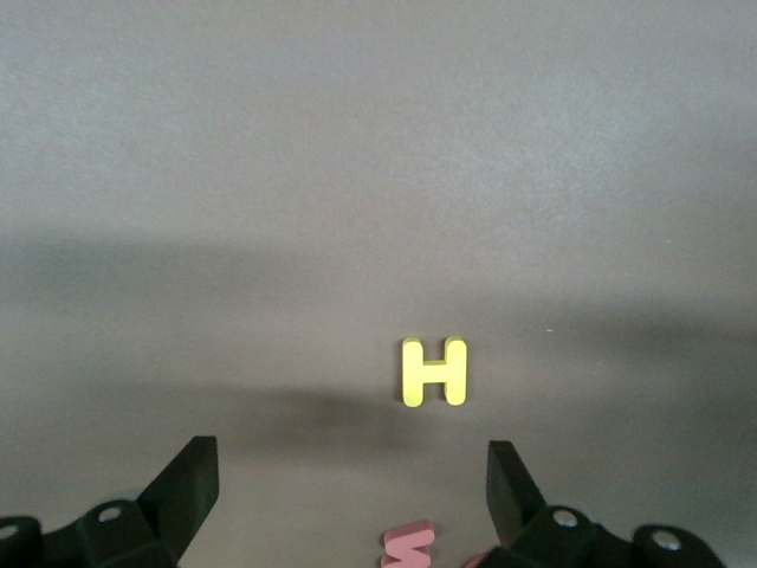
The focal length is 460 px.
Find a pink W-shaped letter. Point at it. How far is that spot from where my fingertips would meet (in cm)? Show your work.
Where the fingertips would meet: at (353, 462), depth ≈ 16.4 cm
Pink W-shaped letter: at (406, 543), depth ≈ 22.7 cm
Ahead = object depth - fingertip depth = 22.7 - 16.4 = 6.3 cm
Right of the fingertips ≈ 2.2 cm
Down from the fingertips ≈ 6.4 cm
Total distance = √(ahead² + right² + down²) = √(6.3² + 2.2² + 6.4²) = 9.2 cm
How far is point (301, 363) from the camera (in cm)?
21.4
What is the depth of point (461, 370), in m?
0.21
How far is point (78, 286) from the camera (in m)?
0.20
